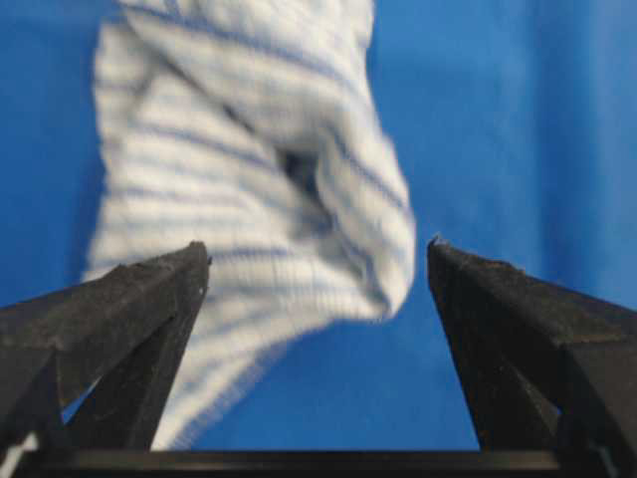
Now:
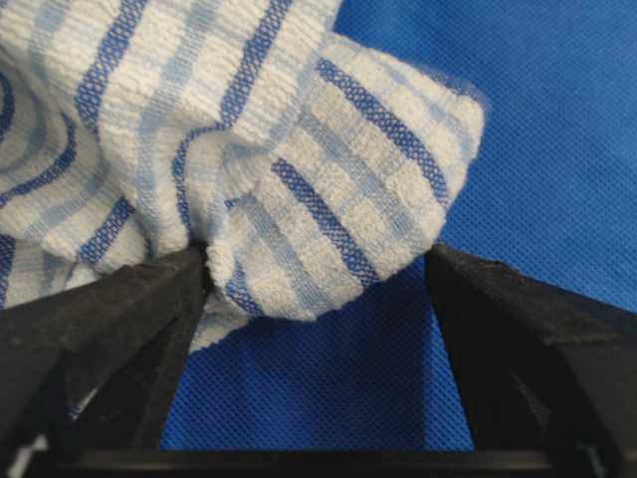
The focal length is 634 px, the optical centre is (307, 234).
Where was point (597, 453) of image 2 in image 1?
on the gripper
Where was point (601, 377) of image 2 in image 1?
on the gripper
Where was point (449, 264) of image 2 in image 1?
on the gripper
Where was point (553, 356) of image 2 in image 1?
on the gripper
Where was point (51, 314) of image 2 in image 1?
on the gripper
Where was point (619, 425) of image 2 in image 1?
on the gripper
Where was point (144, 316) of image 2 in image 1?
on the gripper
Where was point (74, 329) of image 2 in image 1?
on the gripper
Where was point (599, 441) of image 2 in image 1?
on the gripper
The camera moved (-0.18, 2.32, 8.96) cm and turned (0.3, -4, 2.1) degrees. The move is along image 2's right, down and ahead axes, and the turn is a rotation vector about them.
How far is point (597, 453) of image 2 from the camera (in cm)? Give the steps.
Same point in image 1: it moves with the camera, so can't triangulate
Depth: about 8.3 cm
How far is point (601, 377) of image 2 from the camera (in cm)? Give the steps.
Same point in image 1: it moves with the camera, so can't triangulate
Depth: about 8.7 cm
